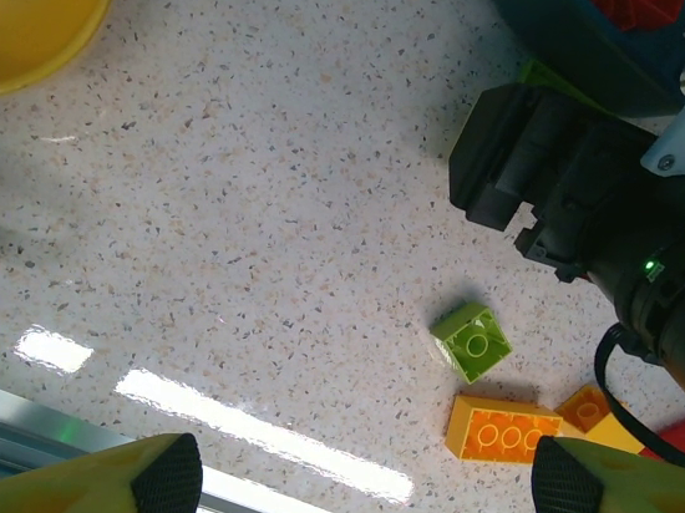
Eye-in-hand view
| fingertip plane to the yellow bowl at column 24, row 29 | 15.5 centimeters |
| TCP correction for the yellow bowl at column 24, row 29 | left 14.3 centimeters; up 7.6 centimeters |
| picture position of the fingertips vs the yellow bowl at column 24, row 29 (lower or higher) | lower |
